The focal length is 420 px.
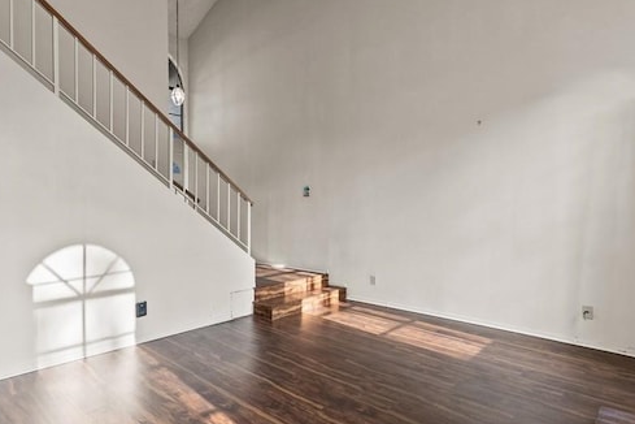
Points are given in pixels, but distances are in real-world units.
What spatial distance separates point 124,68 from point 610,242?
5.72 metres

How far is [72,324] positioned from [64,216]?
929 mm

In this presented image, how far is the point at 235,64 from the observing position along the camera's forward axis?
294 inches

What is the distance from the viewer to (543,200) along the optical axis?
4327mm

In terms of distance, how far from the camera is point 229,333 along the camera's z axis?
4.31 metres

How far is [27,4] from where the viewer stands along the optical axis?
4.43 metres

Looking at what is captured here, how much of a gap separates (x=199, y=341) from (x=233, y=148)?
4301 millimetres

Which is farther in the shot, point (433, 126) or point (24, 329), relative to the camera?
point (433, 126)

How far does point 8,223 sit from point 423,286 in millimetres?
4298

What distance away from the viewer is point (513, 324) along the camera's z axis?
14.9ft

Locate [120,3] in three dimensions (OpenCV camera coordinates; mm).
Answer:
(-2530, -2668, 5146)

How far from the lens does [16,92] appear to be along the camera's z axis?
309 centimetres

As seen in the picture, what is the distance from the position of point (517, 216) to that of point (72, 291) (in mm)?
4344

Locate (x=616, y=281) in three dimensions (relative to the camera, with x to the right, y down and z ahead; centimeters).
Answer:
(270, 63, 399)

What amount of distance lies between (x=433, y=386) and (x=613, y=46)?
340 centimetres

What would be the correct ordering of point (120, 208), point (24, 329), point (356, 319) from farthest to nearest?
1. point (356, 319)
2. point (120, 208)
3. point (24, 329)

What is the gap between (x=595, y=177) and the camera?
405 centimetres

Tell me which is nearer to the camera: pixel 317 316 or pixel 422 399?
pixel 422 399

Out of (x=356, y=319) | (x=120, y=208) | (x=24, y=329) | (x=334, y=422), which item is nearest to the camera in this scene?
(x=334, y=422)

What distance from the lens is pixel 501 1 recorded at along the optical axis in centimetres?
449

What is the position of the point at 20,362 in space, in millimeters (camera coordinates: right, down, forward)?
(-2345, 1181, 3176)

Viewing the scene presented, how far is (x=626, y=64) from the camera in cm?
385
